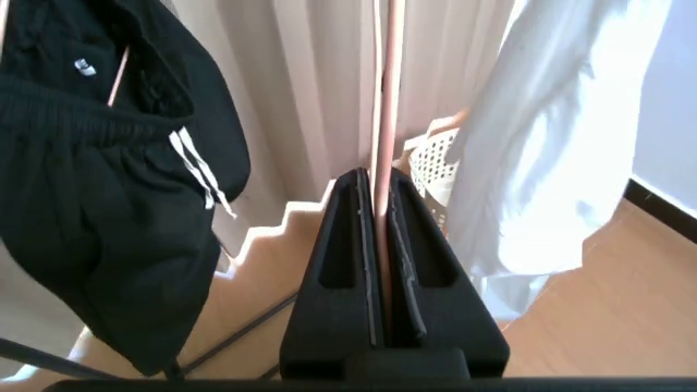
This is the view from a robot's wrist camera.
Depth of the surface at (639, 261) from the viewer (meters)? Roughly is fine.
1.2 metres
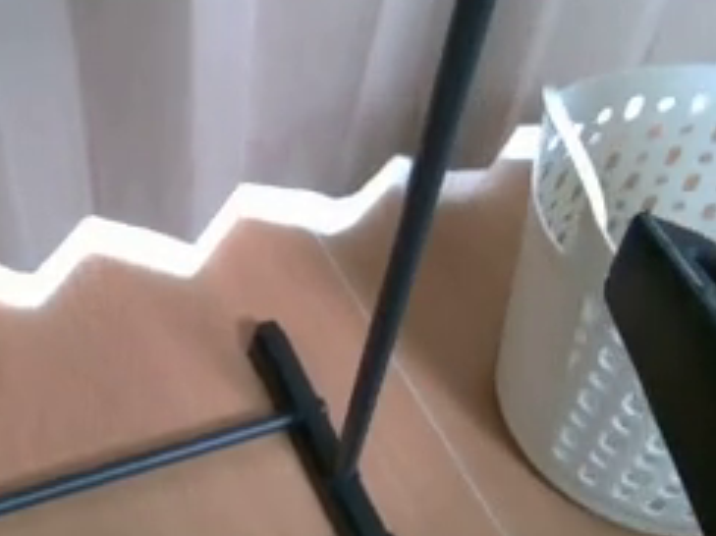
Depth of the surface at (355, 446) from the viewer (meters)? Roughly is fine.
0.9 metres
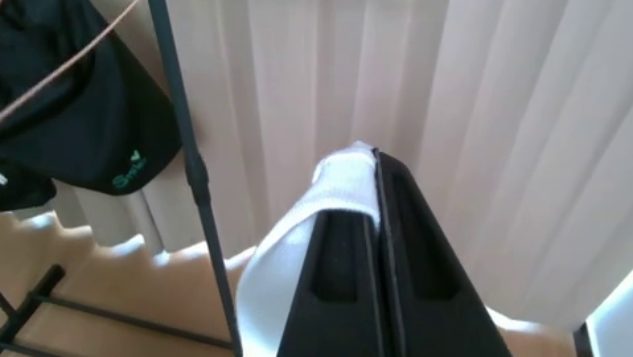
Depth of the surface at (184, 348) from the viewer (meters)? Roughly is fine.
1.3 metres
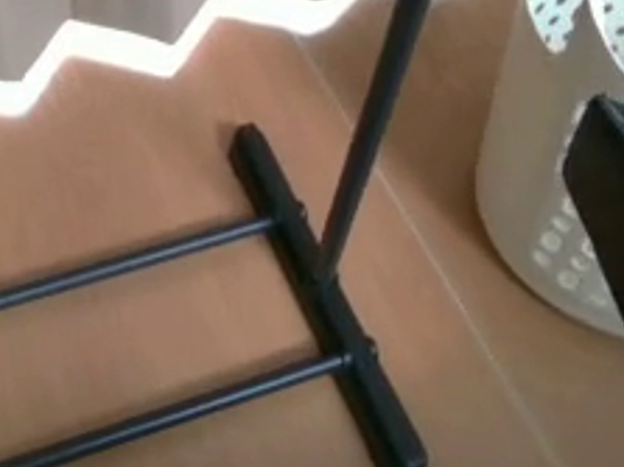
Depth of the surface at (261, 124) from the viewer (meters)? Roughly is fine.
1.0 metres
